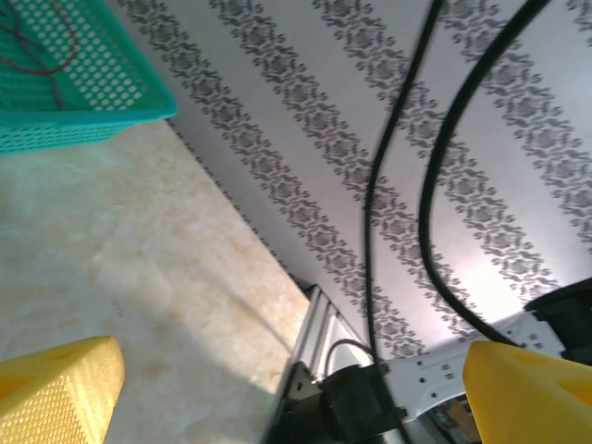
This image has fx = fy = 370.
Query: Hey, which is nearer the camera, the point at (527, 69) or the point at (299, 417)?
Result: It's the point at (299, 417).
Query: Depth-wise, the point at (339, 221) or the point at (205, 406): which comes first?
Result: the point at (205, 406)
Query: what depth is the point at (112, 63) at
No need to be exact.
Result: Close to 47 centimetres.
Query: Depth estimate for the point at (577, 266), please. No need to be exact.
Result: Estimated at 62 centimetres.
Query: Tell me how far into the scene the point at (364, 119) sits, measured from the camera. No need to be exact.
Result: Approximately 62 centimetres.
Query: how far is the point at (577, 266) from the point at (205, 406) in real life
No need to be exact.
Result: Around 64 centimetres, point to point.
